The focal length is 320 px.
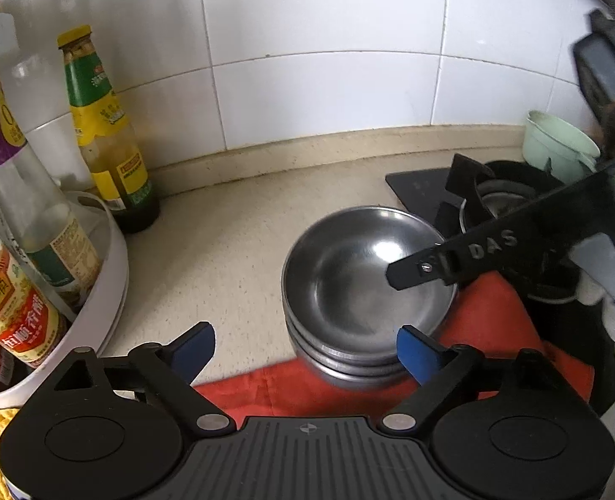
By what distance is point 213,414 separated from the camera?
2.52 inches

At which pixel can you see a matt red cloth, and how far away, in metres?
(495,308), 0.243 metres

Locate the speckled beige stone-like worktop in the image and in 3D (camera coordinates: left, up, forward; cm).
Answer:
[233, 240], at (8.4, 1.1, 35.2)

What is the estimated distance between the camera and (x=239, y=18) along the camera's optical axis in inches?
11.61

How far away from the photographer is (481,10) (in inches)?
12.82

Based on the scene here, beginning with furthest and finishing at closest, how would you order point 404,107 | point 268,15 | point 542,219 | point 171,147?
point 404,107 > point 171,147 > point 268,15 > point 542,219

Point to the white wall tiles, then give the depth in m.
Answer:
[330, 96], 0.399 m

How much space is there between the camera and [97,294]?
233 millimetres

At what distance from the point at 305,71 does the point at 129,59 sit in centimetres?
22.7

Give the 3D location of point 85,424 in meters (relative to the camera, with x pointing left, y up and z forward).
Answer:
(0.048, -0.037, 0.047)

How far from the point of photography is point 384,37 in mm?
350

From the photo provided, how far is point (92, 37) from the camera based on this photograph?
247mm

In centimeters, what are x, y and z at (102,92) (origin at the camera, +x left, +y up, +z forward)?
(21.4, 16.6, 24.9)

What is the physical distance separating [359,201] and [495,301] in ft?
0.689

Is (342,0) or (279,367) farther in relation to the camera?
(342,0)

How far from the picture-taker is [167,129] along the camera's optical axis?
0.367 metres

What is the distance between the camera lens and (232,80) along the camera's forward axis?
349 millimetres

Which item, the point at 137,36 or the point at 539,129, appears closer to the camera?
the point at 137,36

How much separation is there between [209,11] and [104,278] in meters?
0.314

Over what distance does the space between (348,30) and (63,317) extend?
1.487 ft
